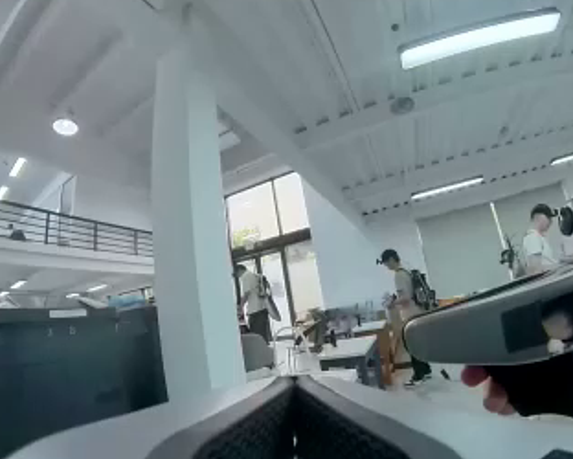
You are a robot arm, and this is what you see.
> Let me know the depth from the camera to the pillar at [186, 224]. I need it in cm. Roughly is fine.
About 99 cm.
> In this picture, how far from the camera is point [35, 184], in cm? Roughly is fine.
About 451 cm.
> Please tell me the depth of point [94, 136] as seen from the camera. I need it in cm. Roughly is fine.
About 505 cm.
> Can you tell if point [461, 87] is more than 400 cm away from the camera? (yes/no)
No.
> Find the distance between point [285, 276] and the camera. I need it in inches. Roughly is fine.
About 238 in.
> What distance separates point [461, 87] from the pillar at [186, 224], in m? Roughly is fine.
About 2.55 m.
